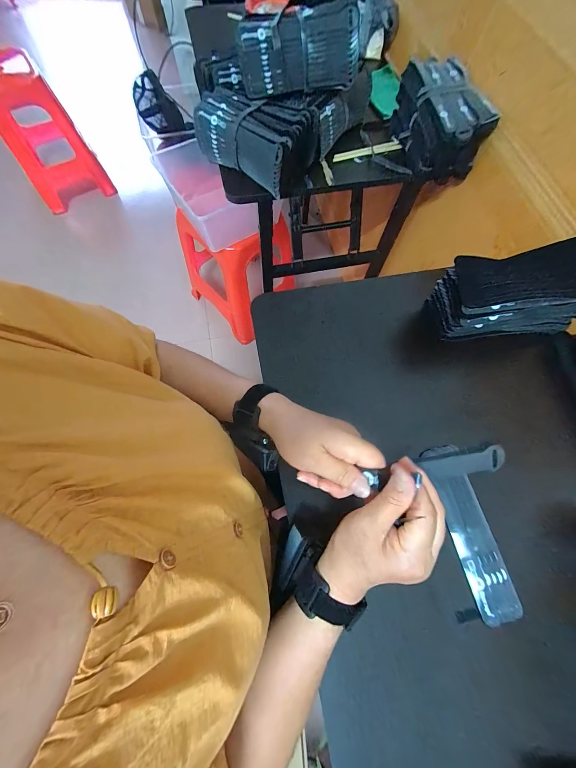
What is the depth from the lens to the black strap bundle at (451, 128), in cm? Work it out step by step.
Edge pixels: (445, 59), (445, 183)
True size across the line of sight ≈ 24.8 cm
Apparent size = 183 - 59 = 124 px
Focal length ≈ 280 px
Depth = focal length · true size / apparent size = 280 · 24.8 / 124 = 56.0 cm
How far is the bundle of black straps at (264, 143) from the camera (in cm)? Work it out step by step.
Edge pixels: (195, 138), (318, 138)
True size across the line of sight ≈ 24.0 cm
Apparent size = 318 - 195 = 123 px
Depth = focal length · true size / apparent size = 280 · 24.0 / 123 = 54.6 cm
